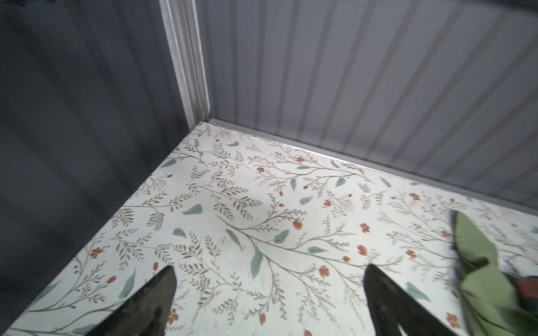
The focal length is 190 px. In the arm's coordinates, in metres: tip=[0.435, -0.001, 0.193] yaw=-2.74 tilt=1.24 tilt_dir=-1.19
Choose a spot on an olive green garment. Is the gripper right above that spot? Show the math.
Olive green garment: at (480, 262)
Where the gripper would land: (254, 329)
Gap right in the picture ≈ 0.325 m
Gap up in the picture ≈ 0.069 m
Picture right, in the arm's axes = (cos(yaw), sin(yaw)) = (cos(-2.74), sin(-2.74)) = (-0.920, -0.391)
Picture up, in the arm's axes = (-sin(yaw), cos(yaw)) = (0.391, -0.920)
Move = gap right × picture right + gap up × picture up = 0.325 × (-0.920, -0.391) + 0.069 × (0.391, -0.920) = (-0.272, -0.191) m
Target = tip + move = (0.435, -0.001) + (-0.272, -0.191) = (0.163, -0.192) m
Length of the move = √((-0.272)² + (-0.191)²) = 0.332 m
Lined up (within 0.02 m)? 0.332 ≥ 0.02, so no
